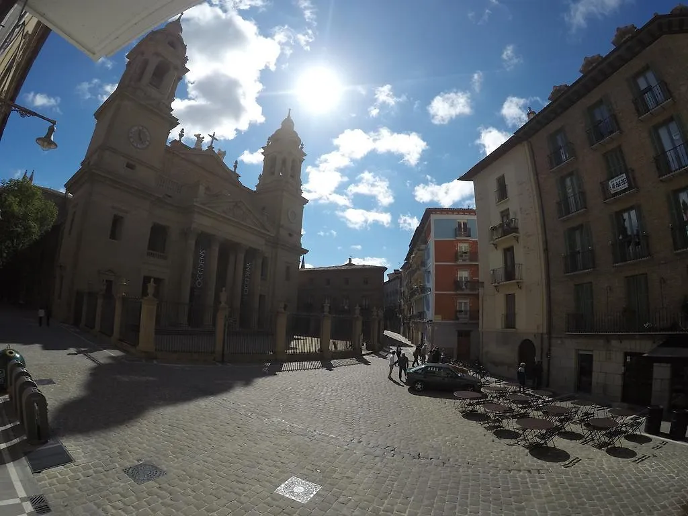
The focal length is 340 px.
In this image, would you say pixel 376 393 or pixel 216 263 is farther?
pixel 216 263

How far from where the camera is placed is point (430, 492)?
5770mm

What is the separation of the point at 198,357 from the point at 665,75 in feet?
78.9

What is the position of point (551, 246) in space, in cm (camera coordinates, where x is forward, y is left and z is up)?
(1833, -1133, 64)

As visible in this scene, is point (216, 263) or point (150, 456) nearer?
point (150, 456)

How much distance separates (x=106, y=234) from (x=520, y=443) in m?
28.1

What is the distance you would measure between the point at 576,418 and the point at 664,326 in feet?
17.1

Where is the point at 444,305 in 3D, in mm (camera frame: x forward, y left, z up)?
(32125, -9621, -4537)

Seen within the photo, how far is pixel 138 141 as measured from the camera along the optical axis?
27547 millimetres

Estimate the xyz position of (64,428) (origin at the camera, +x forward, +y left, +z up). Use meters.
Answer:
(6.77, 5.64, -3.45)

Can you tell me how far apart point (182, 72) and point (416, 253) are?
3255cm

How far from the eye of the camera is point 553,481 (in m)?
6.55

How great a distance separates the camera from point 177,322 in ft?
85.7

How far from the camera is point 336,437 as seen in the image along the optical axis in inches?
318

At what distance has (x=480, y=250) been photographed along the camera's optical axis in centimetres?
2409

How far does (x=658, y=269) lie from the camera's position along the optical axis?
13.2 m

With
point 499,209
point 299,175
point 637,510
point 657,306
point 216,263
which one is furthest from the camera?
point 299,175

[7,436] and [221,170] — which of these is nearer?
[7,436]

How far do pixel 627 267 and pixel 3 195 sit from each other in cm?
3926

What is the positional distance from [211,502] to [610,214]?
60.7 feet

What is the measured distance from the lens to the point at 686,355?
35.2ft

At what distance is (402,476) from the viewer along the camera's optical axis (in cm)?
627

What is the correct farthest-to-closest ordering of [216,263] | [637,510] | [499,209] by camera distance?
1. [216,263]
2. [499,209]
3. [637,510]
